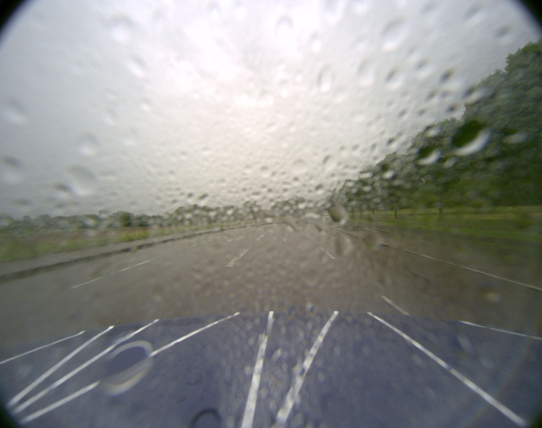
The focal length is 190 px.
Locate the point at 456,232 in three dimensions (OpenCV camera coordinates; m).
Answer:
(12.52, 1.23, 12.84)

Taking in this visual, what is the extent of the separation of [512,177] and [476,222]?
4.49 metres

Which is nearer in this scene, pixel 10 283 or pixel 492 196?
pixel 10 283

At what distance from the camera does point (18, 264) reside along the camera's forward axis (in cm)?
744

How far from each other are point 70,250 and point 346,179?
61.7 meters

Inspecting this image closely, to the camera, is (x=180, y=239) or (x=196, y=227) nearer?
(x=180, y=239)

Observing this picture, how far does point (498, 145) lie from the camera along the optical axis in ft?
43.6

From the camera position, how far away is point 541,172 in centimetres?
1371

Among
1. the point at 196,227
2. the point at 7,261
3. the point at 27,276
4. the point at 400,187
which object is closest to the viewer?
the point at 27,276

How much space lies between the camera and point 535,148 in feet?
41.6

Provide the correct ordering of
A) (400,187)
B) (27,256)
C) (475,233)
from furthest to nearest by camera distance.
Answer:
(400,187) → (475,233) → (27,256)

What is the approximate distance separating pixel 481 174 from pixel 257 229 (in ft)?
70.2

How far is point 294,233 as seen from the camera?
16221mm

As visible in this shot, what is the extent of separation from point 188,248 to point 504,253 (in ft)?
56.4

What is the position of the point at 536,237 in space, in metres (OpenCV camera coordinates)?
(12.87, 1.17, 9.24)

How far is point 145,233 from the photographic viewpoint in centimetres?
1680

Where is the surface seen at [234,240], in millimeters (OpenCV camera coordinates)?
(-2497, 1817, 13089)

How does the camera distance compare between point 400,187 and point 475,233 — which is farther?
point 400,187

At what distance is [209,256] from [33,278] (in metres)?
5.51

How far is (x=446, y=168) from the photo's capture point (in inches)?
799

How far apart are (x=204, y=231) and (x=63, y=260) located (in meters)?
12.3

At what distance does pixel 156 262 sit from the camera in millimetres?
7470

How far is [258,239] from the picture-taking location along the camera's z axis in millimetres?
12685
